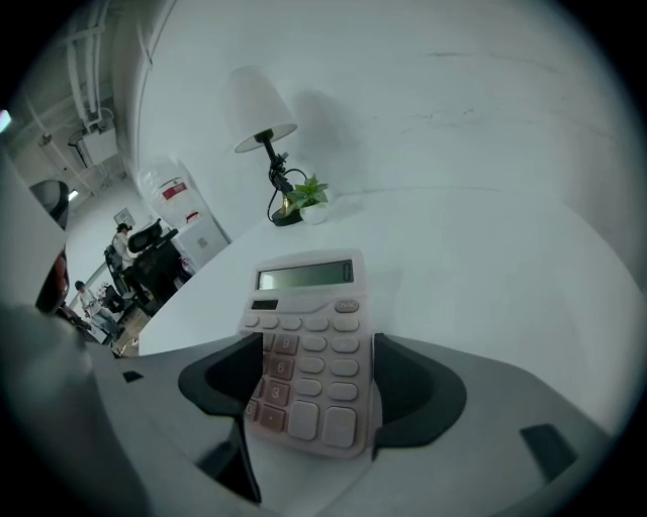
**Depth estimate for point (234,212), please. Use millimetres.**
It's 756 mm away.

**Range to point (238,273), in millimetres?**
It's 291 mm away.

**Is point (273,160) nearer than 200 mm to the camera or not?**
no

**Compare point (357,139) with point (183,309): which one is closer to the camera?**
Point (183,309), I think.

